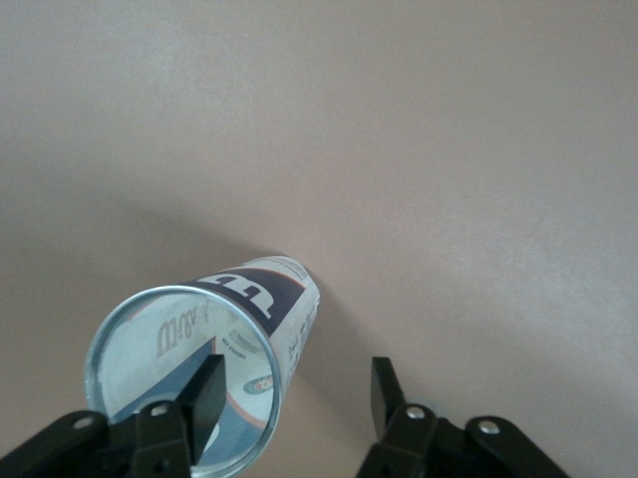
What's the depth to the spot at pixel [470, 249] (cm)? 33.3 centimetres
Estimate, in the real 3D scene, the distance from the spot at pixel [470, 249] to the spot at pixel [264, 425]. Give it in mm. 243 millimetres
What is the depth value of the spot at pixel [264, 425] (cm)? 15.6 centimetres
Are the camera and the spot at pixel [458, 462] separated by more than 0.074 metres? Yes
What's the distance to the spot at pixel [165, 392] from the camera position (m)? 0.175 metres
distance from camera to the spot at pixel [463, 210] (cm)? 33.3 centimetres
